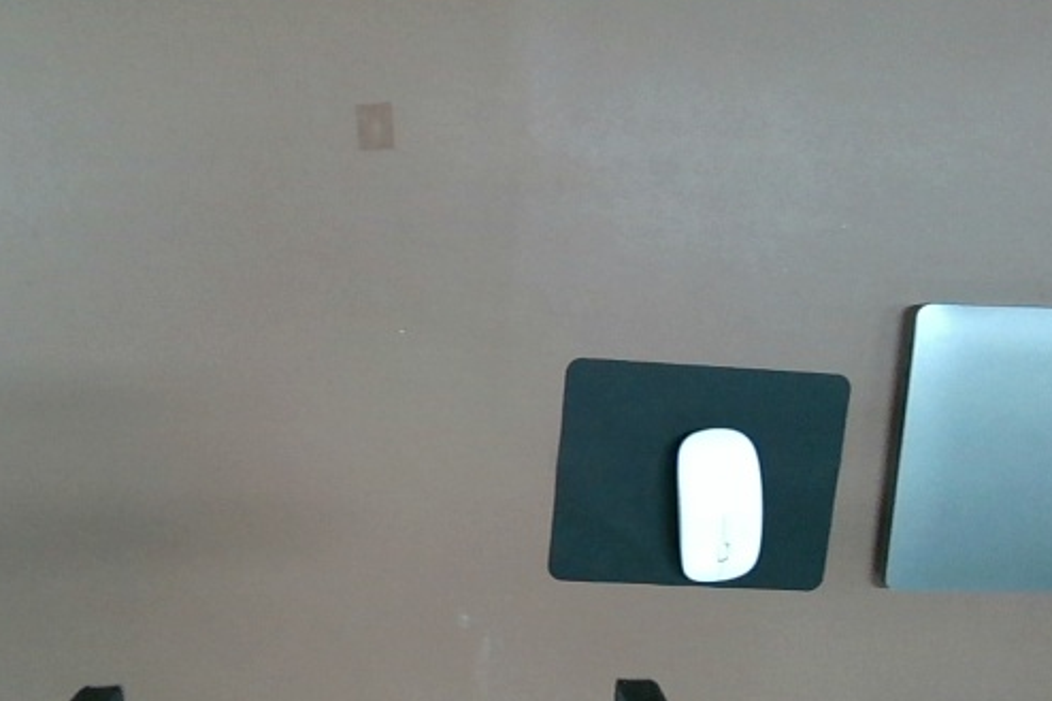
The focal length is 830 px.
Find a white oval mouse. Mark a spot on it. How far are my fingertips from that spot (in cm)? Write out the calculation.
Where the fingertips would meet: pixel (374, 698), depth ≈ 16.4 cm
White oval mouse: pixel (720, 463), depth ≈ 58.3 cm
Forward = object depth - fingertip depth = 58.3 - 16.4 = 41.9 cm
Right of the fingertips ≈ 21.9 cm
Down from the fingertips ≈ -0.8 cm
Distance = √(forward² + right² + down²) = √(41.9² + 21.9² + (-0.8)²) = 47.3 cm
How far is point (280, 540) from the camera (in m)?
0.589
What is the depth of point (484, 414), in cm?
58.1
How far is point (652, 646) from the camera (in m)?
0.621
